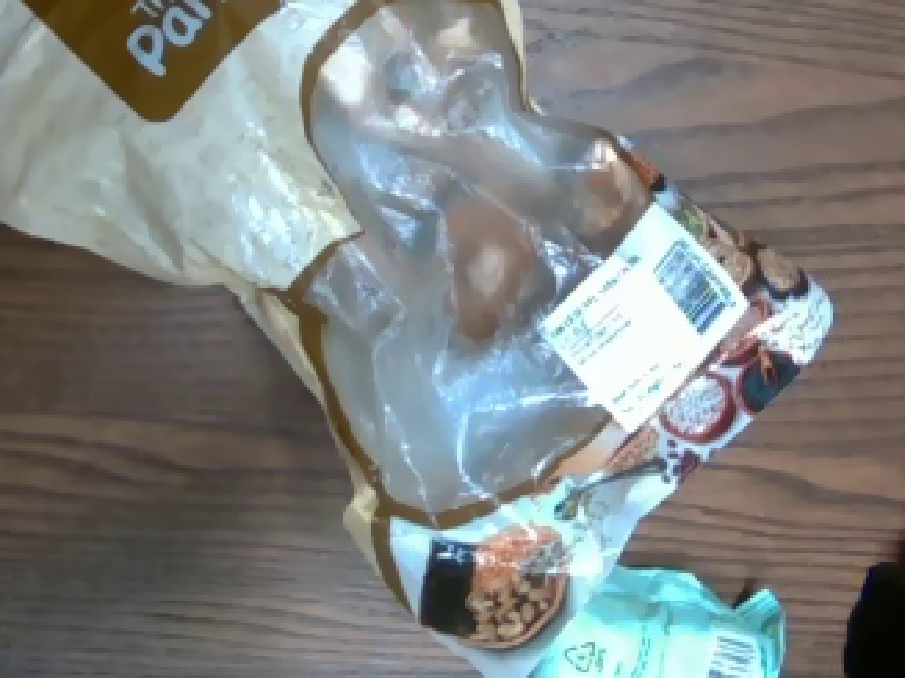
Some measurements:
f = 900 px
Suppose someone nudged the barcode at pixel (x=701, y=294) farther from the gripper. In the camera's view, would it shift right or left? -> Right.
Seen from the wrist camera, should the robot steer its gripper left or right to retreat from the barcode? -> Left.
